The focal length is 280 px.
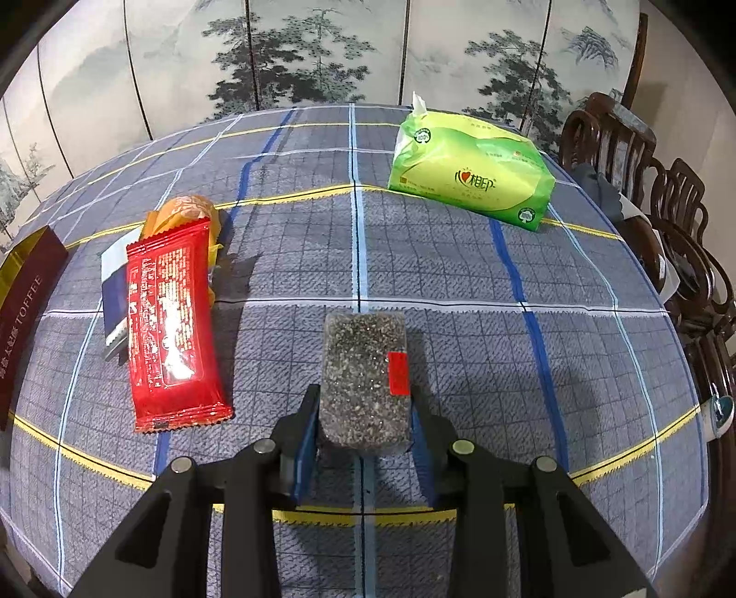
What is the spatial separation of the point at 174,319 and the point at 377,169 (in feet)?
0.73

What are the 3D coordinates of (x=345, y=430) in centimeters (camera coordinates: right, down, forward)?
(-0.6, 4.0, 9.6)

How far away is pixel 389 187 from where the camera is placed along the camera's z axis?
219mm

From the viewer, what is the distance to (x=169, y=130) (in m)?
0.71

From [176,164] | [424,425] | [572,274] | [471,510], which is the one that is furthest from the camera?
[176,164]

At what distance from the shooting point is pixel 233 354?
0.14m

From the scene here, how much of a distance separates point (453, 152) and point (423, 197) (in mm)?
45

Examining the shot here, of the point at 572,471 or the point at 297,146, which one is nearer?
the point at 572,471

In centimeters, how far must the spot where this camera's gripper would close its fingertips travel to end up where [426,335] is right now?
4.6

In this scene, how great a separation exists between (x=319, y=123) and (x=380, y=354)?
37.7 centimetres

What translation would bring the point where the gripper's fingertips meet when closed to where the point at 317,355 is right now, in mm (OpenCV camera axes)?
(-23, -18, 9)

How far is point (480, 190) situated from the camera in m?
0.19

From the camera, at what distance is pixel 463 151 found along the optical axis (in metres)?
0.18

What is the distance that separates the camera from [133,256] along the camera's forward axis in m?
0.12

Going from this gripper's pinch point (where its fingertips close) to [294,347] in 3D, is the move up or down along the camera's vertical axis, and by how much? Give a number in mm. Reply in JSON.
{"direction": "up", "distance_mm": 21}

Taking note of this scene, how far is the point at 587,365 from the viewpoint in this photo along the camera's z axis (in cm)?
13.6

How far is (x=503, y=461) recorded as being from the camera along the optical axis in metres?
0.07

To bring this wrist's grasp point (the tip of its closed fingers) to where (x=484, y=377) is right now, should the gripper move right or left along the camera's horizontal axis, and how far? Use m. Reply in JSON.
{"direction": "right", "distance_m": 0.062}

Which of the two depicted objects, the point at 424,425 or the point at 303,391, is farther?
the point at 303,391

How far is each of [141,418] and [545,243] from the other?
1.007 feet

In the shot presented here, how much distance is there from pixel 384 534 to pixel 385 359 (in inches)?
3.02

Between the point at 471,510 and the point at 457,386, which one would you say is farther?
the point at 457,386

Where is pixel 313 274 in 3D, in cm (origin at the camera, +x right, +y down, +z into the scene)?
(-2.9, -2.6, 16.7)

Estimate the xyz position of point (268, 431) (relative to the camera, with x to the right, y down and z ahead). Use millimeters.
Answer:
(-43, 52, 116)

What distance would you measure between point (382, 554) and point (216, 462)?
7.8 centimetres

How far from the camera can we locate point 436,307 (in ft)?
0.51

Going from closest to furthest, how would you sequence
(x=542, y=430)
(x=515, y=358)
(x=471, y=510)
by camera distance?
1. (x=471, y=510)
2. (x=542, y=430)
3. (x=515, y=358)
